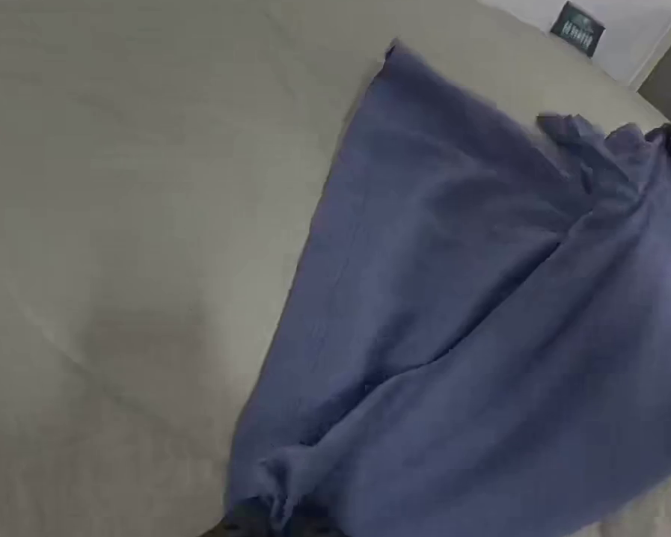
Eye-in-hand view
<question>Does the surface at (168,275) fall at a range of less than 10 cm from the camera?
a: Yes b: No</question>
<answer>b</answer>
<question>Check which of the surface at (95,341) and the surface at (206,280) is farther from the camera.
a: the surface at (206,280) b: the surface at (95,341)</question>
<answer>a</answer>
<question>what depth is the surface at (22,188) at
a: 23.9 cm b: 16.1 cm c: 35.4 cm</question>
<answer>b</answer>
